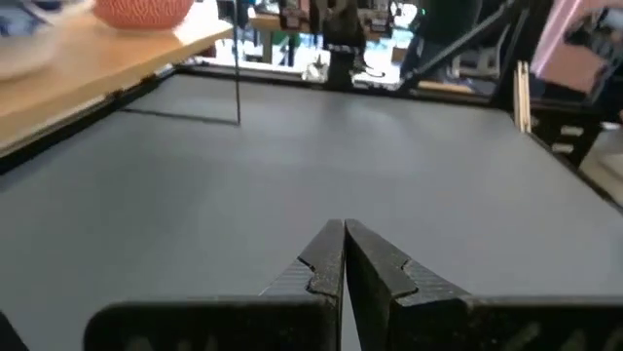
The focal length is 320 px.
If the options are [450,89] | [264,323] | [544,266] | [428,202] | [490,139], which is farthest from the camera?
[450,89]

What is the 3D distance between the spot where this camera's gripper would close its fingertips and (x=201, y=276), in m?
0.188

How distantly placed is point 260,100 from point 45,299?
0.465m

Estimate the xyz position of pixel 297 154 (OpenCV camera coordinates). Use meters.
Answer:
(-0.024, -0.033, 0.442)

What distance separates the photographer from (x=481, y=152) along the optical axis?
0.509m

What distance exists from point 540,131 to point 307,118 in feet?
1.723

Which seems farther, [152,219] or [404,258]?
[152,219]

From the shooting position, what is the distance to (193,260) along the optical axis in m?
0.267

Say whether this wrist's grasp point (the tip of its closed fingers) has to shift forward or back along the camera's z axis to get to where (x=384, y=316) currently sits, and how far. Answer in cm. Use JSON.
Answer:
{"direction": "back", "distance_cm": 4.5}

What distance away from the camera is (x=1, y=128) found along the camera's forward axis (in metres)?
0.148

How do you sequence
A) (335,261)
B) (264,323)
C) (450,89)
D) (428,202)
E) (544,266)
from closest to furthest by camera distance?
(264,323) < (335,261) < (544,266) < (428,202) < (450,89)

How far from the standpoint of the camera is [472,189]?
40.9 cm

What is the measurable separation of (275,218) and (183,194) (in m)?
0.107

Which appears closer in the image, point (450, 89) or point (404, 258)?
point (404, 258)

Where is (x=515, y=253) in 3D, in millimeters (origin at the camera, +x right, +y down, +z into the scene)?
(203, 75, 316)

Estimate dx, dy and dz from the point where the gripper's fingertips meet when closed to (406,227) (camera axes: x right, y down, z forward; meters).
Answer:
(0.087, 0.033, 0.223)

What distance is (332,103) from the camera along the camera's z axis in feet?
2.096

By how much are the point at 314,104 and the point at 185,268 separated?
0.438m

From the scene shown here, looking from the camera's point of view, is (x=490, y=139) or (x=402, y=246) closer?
(x=402, y=246)

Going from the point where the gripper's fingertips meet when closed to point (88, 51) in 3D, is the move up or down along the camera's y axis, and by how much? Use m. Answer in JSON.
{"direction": "up", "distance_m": 0.117}

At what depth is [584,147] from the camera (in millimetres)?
717

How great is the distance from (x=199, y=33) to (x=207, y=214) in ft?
0.679

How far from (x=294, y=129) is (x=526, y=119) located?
1.522ft

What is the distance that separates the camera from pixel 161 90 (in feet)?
2.012

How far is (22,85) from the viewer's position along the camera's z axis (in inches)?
6.69

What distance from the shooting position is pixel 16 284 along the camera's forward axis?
23.3 cm

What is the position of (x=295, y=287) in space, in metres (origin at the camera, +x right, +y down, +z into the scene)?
(-0.004, 0.021, 0.061)
